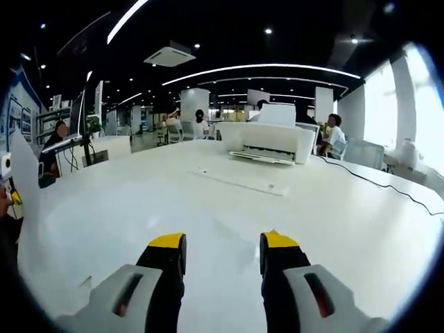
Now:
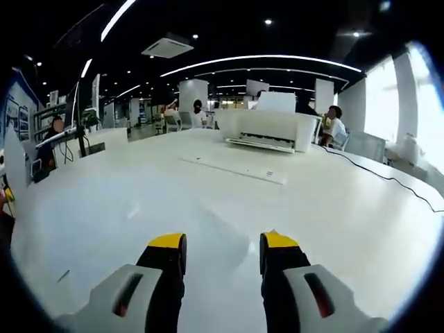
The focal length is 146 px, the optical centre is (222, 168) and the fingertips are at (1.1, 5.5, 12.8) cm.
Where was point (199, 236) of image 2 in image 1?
[204, 244]
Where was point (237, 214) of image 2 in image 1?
[241, 224]
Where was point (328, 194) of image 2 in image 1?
[325, 204]
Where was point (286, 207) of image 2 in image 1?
[286, 217]
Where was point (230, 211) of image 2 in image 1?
[235, 222]
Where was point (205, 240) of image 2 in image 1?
[210, 247]
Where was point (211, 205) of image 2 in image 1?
[217, 216]
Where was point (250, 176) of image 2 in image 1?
[253, 189]
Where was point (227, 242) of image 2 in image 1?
[232, 250]
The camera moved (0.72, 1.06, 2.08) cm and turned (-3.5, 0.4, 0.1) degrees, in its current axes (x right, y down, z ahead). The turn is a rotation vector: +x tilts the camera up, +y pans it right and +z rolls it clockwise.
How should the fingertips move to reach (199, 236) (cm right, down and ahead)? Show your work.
In image 1: (204, 244)
Lens distortion: small
Without the rotation = (204, 244) rotated by (3.5, -0.4, -0.1) degrees = (204, 233)
Parallax in x = 204 − 199 = 5 px, too small to triangulate
Depth ≈ 15.0 cm
Right of the camera ≈ -2.6 cm
Down from the camera ≈ 7.7 cm
From the fingertips = (right, down, depth) − fingertips = (-2.6, 7.7, 15.0) − (1.1, 5.5, 12.8) = (-3.7, 2.2, 2.2) cm
Between the fingers? no
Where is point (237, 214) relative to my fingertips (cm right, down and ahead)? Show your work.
In image 1: (241, 224)
Lens distortion: small
Without the rotation = (241, 224) rotated by (3.5, -0.4, -0.1) degrees = (240, 214)
Parallax in x = 240 − 237 = 3 px, too small to triangulate
Depth ≈ 18.9 cm
Right of the camera ≈ 2.0 cm
Down from the camera ≈ 6.2 cm
From the fingertips = (right, down, depth) − fingertips = (2.0, 6.2, 18.9) − (1.1, 5.5, 12.8) = (0.9, 0.7, 6.1) cm
Between the fingers? no
